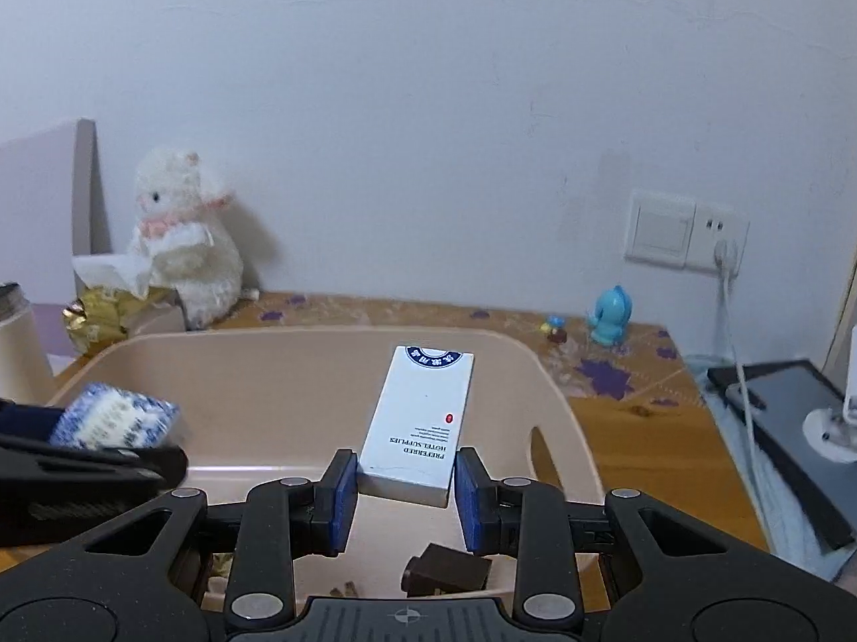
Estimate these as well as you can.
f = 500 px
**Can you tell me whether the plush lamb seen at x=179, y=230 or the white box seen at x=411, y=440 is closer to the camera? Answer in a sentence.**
Between the plush lamb seen at x=179, y=230 and the white box seen at x=411, y=440, the one closer to the camera is the white box.

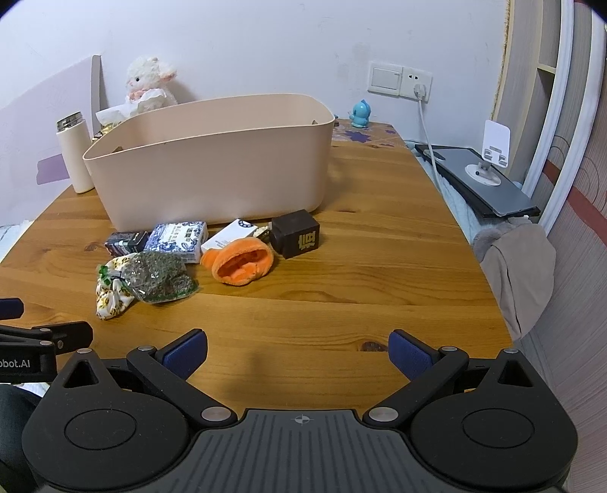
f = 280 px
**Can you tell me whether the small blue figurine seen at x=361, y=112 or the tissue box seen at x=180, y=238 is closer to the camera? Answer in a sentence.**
Between the small blue figurine seen at x=361, y=112 and the tissue box seen at x=180, y=238, the one closer to the camera is the tissue box.

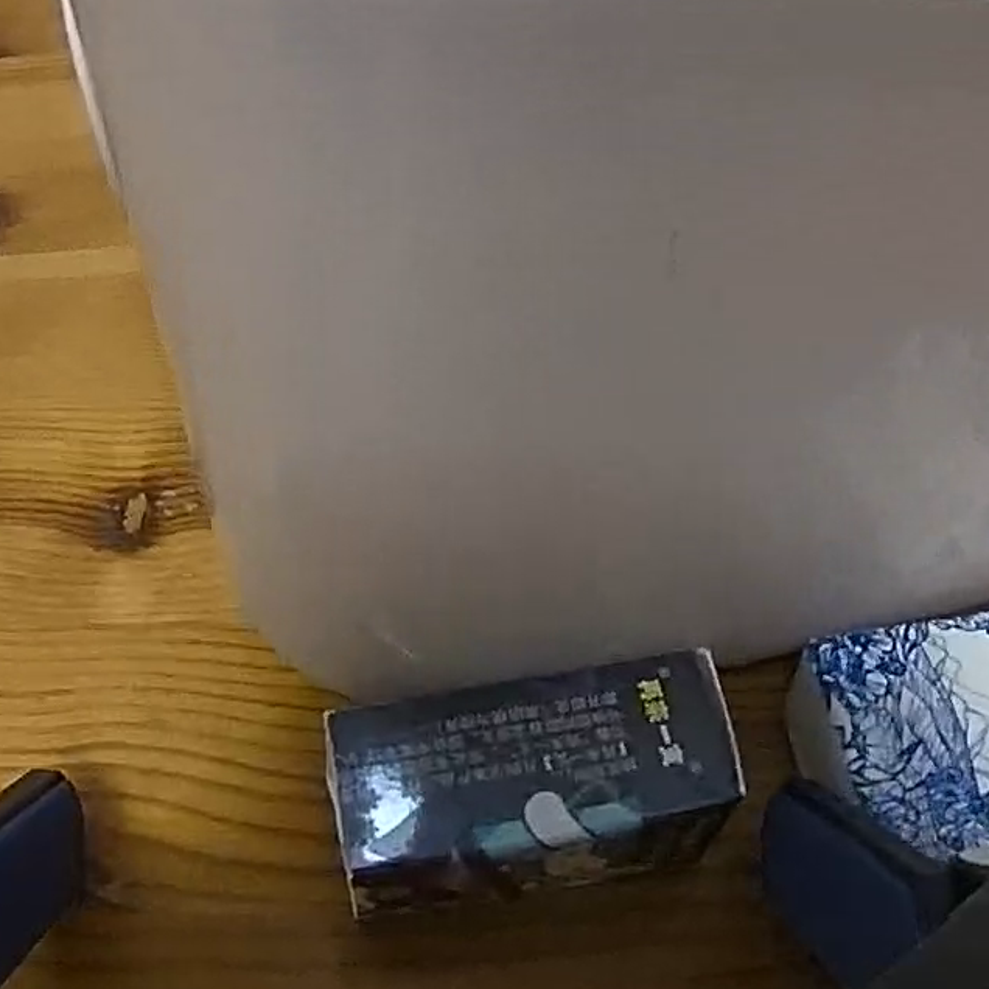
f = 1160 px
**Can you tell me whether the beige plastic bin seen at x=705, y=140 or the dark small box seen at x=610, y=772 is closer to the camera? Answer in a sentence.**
Between the beige plastic bin seen at x=705, y=140 and the dark small box seen at x=610, y=772, the one closer to the camera is the beige plastic bin.

